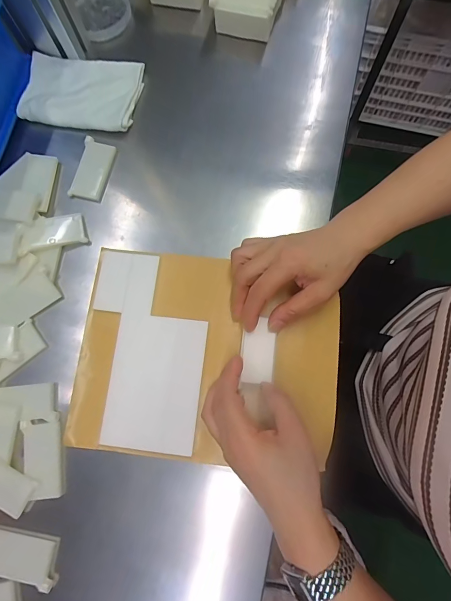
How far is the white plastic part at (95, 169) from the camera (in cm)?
42.0
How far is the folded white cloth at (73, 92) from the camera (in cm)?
43.9
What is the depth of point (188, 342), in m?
0.353
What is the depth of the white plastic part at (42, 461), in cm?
34.7
